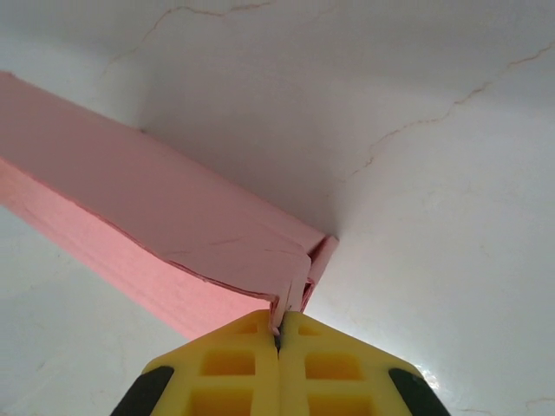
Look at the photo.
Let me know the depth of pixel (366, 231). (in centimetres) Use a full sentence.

From where the picture was taken, pixel (366, 231) is about 19.9 centimetres away.

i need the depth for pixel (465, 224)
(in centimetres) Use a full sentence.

The range from the camera to pixel (465, 224) is 18.2 centimetres.

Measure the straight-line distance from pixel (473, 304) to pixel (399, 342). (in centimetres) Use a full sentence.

In the real scene, pixel (473, 304) and pixel (399, 342) are separated by 4.7 centimetres, point to point.

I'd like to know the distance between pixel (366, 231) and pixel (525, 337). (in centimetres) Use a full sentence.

A straight line from pixel (366, 231) to pixel (525, 337) would be 10.0 centimetres long.

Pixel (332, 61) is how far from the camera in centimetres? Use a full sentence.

As far as I can tell, pixel (332, 61) is 19.0 centimetres from the camera.

